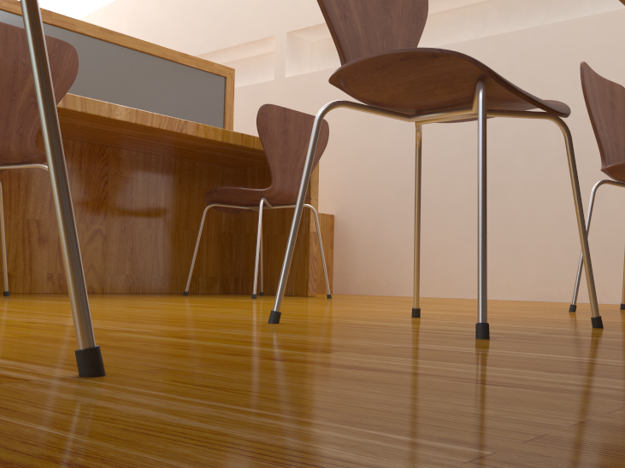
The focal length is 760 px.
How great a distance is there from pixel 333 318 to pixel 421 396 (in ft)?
2.98

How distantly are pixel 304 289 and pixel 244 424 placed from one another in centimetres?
274

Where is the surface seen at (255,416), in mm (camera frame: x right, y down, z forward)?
(-29, 92, 380)

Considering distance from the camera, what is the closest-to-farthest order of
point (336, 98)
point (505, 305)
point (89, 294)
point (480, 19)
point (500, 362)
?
point (500, 362)
point (505, 305)
point (89, 294)
point (480, 19)
point (336, 98)

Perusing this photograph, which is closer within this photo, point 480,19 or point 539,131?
point 539,131

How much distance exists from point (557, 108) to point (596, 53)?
87.2 inches

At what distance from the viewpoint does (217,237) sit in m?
3.32

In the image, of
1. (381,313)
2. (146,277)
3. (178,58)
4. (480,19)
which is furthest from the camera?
(480,19)

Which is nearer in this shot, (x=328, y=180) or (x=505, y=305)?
(x=505, y=305)

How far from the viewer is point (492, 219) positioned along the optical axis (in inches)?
134

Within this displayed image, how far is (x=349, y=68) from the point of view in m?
1.14

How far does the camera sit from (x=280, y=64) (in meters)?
4.33

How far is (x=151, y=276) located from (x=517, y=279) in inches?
61.7

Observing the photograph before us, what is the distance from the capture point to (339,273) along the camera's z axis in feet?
13.0

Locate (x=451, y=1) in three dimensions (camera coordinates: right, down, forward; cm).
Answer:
(69, -115, 376)

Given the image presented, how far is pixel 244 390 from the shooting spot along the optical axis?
0.47 meters

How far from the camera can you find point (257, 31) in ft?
14.7

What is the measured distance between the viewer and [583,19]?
3192 mm

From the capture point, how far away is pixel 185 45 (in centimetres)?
488

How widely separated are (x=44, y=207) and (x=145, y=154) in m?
0.50

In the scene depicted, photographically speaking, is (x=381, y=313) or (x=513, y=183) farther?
(x=513, y=183)

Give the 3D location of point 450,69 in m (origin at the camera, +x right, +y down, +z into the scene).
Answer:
(0.19, -0.23, 1.07)

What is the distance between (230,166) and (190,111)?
0.29m
